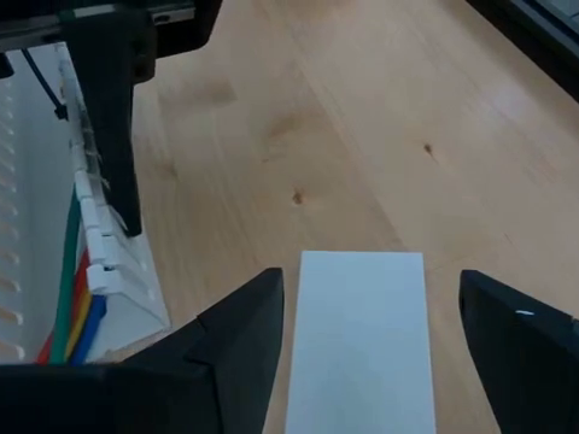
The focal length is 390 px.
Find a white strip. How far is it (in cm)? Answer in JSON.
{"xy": [360, 380], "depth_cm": 14.9}
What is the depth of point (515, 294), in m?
0.08
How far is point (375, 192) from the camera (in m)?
0.20
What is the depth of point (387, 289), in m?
0.17
